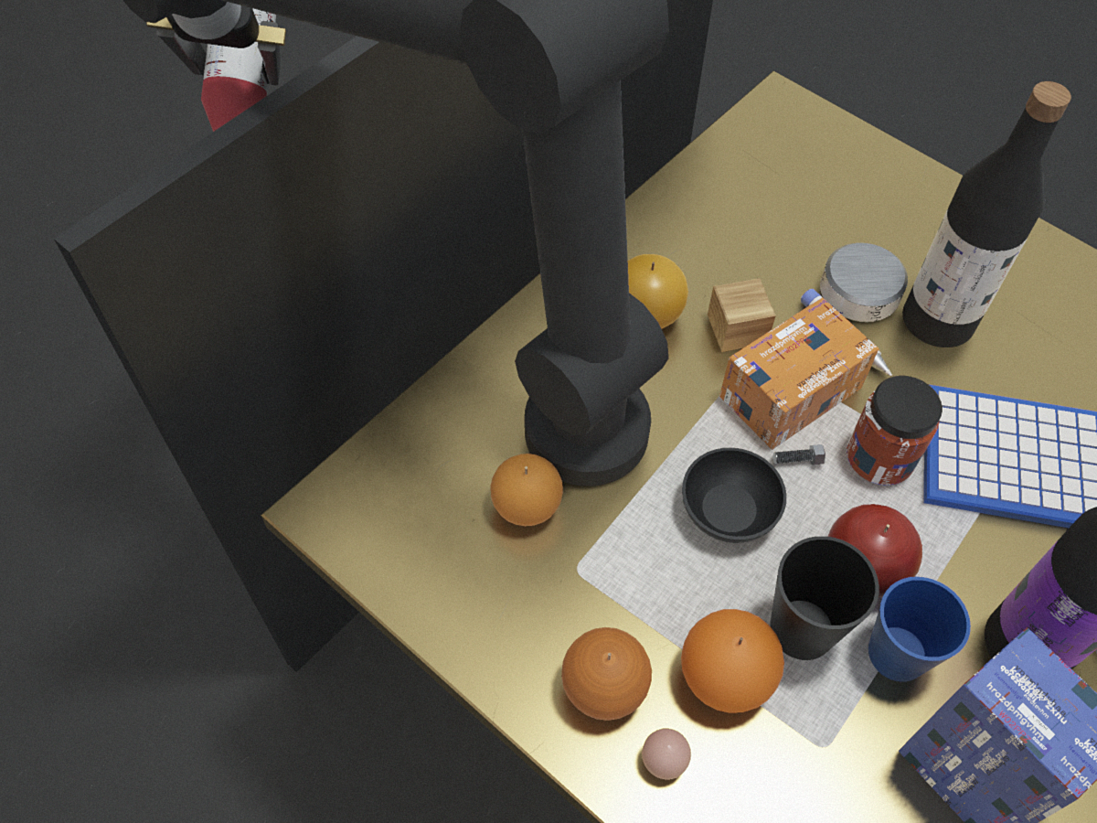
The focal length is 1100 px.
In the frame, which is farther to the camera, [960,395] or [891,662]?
[960,395]

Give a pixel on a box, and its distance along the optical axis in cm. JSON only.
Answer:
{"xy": [1011, 738], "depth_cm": 75.9}

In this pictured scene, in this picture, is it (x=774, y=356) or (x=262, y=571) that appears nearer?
(x=774, y=356)

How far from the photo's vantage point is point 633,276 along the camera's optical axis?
1095 mm

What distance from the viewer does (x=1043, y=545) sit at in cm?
101.6

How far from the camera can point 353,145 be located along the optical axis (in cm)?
99.4

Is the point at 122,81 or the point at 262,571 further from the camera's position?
the point at 122,81

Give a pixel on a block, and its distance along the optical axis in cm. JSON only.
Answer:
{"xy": [740, 314], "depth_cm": 109.5}

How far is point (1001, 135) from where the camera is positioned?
2178 millimetres

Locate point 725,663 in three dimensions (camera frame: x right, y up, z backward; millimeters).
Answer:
(140, -200, -876)

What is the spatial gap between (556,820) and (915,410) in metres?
0.802

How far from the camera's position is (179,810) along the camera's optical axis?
1.475m

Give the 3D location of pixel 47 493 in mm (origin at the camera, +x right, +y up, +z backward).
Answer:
(-786, -128, -1731)

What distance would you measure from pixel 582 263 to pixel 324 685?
0.956m

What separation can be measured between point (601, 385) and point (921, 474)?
348 millimetres

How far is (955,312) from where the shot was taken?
1.088 meters

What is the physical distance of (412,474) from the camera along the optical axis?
1.051 m

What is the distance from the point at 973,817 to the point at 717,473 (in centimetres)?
35.8

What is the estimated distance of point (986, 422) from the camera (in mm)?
1067
